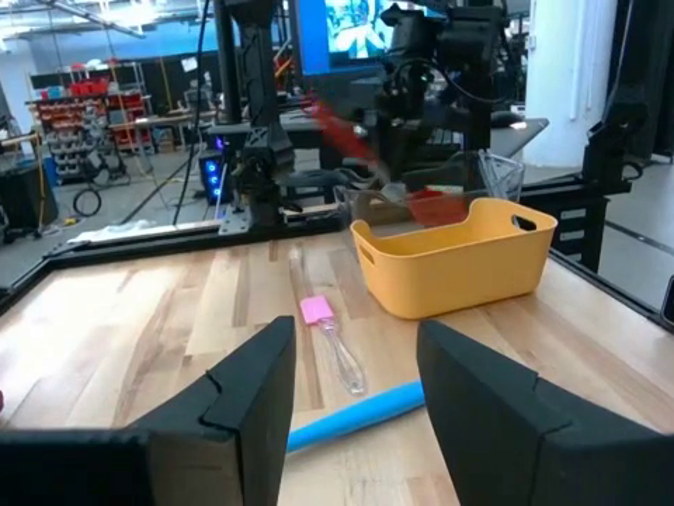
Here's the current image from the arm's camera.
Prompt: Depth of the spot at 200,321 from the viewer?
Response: 52.7 cm

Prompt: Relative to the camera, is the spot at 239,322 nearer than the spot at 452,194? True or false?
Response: true

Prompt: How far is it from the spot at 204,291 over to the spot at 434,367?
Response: 54.2 cm

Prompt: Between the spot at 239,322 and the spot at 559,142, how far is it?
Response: 372.5 cm

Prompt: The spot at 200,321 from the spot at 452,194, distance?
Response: 40.4 cm

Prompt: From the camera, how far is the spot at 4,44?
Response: 375.0 cm

